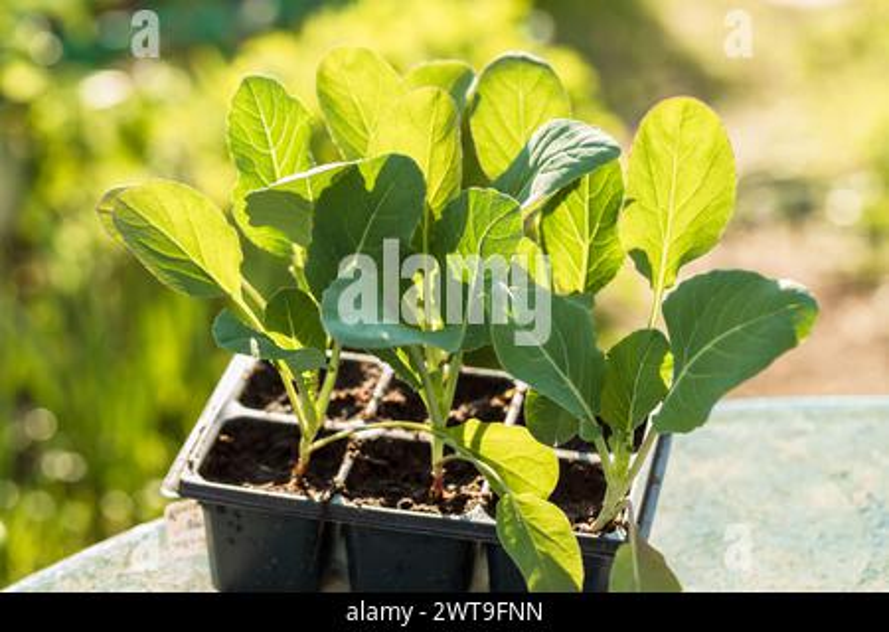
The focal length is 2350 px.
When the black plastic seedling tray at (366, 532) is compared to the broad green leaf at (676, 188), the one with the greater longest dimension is the black plastic seedling tray.
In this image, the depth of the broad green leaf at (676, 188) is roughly 31 in.
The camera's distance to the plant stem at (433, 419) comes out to 32 in.
